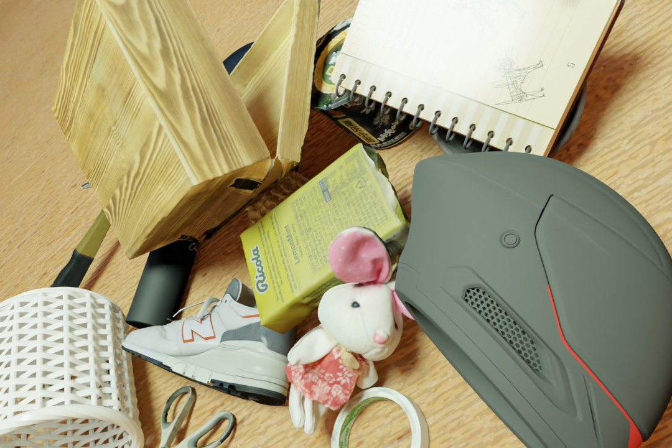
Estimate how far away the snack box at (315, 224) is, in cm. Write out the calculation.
Opposite edges: (253, 295), (394, 190)
True span ≈ 17.7 cm
Span in pixels = √((394 − 253)² + (295 − 190)²) = 176 px
Focal length ≈ 570 px
Depth = focal length × true span ÷ span in pixels = 570 × 17.7 ÷ 176 = 57.3 cm
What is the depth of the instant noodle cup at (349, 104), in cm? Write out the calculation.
Opposite edges: (318, 38), (387, 148)
True span ≈ 15.3 cm
Span in pixels = √((387 − 318)² + (148 − 38)²) = 130 px
Depth = focal length × true span ÷ span in pixels = 570 × 15.3 ÷ 130 = 67.1 cm
